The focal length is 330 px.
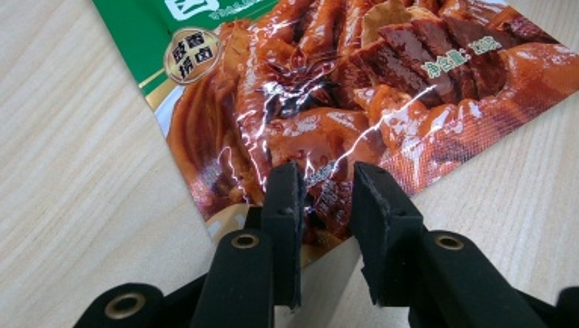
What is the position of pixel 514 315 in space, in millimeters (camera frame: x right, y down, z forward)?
(34, 23, 48)

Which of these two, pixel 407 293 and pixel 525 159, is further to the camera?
pixel 525 159

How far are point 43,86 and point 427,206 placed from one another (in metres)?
0.158

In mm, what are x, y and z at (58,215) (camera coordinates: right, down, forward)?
(-79, 18, 113)

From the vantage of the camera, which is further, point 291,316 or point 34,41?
point 34,41

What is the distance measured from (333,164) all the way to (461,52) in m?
0.075

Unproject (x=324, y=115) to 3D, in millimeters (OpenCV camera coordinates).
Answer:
(12, -17, 116)

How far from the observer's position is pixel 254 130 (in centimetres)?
11.5

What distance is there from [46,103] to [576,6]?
0.242 metres

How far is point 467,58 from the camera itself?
5.17 inches

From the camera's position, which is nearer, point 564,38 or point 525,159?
point 525,159

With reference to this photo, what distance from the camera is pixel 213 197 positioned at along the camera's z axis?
0.359ft

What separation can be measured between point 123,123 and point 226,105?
0.043 metres

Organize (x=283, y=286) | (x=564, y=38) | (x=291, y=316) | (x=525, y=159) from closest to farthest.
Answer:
(x=283, y=286)
(x=291, y=316)
(x=525, y=159)
(x=564, y=38)

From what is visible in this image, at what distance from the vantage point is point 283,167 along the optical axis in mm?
105

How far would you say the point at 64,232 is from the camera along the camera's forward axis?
0.111m

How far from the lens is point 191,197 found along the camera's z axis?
115 millimetres

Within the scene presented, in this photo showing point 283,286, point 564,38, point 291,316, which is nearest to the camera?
point 283,286

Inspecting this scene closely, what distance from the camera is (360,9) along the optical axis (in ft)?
0.452

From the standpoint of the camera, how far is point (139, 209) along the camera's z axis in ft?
0.374

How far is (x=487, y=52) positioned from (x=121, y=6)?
0.520ft

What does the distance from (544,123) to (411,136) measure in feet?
0.194

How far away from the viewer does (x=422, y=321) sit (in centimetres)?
6.6
